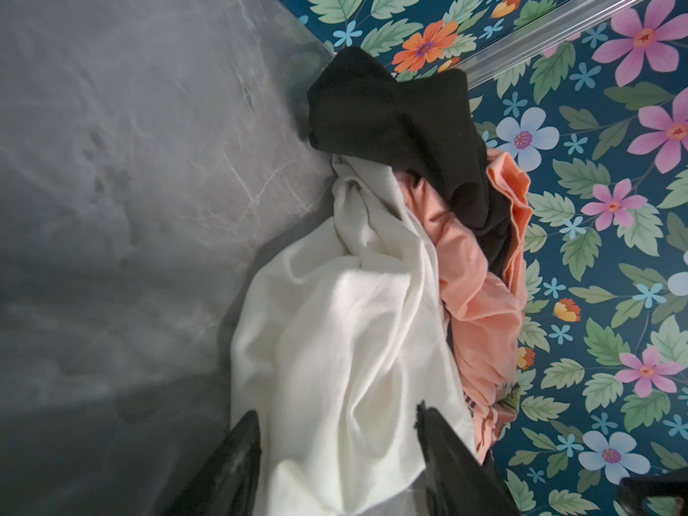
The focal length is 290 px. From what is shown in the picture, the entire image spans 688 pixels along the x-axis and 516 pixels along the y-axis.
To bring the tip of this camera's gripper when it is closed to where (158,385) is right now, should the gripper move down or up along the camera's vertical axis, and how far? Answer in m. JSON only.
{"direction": "up", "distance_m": 0.018}

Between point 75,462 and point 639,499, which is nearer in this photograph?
point 75,462

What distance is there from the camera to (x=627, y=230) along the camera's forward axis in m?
0.417

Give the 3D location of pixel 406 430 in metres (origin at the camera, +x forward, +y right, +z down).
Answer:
(0.115, 0.025, 0.065)

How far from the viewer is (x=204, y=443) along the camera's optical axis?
3.49 inches

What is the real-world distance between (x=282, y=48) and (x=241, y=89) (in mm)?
69

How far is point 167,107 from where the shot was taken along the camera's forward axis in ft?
0.353

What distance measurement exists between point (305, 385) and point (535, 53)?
0.553 meters

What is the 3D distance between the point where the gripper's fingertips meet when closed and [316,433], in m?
0.009

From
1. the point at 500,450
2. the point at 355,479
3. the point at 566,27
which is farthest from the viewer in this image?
the point at 500,450

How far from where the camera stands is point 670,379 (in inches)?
16.59

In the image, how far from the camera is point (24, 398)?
2.39 inches

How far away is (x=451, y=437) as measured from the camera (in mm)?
77

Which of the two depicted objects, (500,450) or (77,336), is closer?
(77,336)

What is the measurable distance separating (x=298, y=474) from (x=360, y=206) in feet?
0.437

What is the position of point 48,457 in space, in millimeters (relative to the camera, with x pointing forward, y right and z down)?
(61, -64, 40)

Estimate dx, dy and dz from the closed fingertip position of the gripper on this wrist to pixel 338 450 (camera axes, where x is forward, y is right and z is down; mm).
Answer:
(7, -2, 11)

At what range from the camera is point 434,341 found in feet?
0.458

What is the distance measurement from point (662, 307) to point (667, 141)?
21.7 cm

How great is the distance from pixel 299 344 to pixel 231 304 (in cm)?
3.0

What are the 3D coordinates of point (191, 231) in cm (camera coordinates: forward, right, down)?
(10.3, -5.4, -0.9)

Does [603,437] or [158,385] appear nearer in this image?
[158,385]

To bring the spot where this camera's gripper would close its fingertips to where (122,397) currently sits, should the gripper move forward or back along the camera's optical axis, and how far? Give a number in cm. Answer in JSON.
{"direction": "back", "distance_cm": 1.8}

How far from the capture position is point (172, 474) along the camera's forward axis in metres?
0.080

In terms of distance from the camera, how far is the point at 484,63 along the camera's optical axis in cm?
44.4

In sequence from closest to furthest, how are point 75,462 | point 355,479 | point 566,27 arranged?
point 75,462, point 355,479, point 566,27
